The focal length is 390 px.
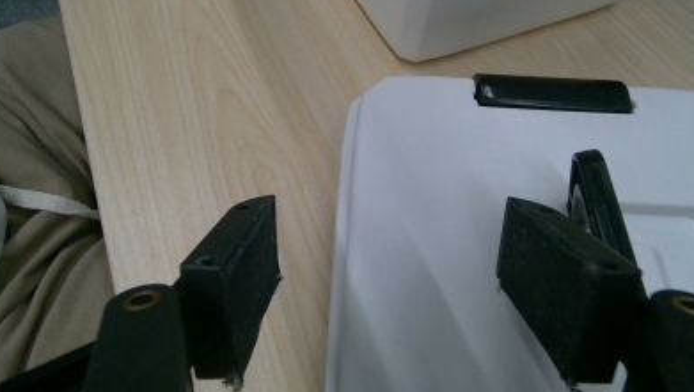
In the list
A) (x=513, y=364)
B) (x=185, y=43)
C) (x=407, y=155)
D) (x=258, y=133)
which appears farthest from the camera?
(x=185, y=43)

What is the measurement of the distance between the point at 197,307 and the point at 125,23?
0.723 ft

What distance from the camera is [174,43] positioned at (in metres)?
0.216

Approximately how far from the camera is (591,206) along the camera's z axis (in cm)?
9.6

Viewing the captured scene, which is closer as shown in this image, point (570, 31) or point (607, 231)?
point (607, 231)

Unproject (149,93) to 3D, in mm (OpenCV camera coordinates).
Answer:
(-102, -54, 200)

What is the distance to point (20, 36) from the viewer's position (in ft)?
1.003

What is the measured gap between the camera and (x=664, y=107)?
168mm

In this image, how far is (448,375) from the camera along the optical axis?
12.0 centimetres

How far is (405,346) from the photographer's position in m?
0.124

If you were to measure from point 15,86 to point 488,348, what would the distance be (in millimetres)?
364

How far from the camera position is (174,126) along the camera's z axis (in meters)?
0.192

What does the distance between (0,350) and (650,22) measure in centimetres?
43.0

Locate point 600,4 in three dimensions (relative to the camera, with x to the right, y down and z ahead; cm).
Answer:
(15.3, -11.6, 22.9)

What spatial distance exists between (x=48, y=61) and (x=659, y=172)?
15.68 inches

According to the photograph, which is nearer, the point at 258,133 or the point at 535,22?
the point at 258,133

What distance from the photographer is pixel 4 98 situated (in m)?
0.287

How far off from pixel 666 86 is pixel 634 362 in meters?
0.218

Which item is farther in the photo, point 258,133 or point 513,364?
point 258,133

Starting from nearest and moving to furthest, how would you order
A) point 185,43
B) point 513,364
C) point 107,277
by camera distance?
1. point 513,364
2. point 185,43
3. point 107,277

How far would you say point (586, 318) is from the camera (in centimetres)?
6.9

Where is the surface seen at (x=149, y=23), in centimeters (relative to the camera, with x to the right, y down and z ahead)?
(-11.4, -10.0, 22.3)
